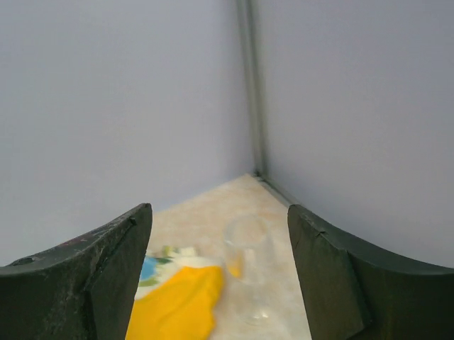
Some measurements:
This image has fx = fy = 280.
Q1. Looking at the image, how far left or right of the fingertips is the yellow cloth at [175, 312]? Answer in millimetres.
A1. left by 74 millimetres

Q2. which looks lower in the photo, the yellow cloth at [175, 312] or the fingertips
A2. the yellow cloth at [175, 312]

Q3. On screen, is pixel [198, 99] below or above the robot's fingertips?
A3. above

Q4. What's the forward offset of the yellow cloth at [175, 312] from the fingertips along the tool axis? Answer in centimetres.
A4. about 3 centimetres

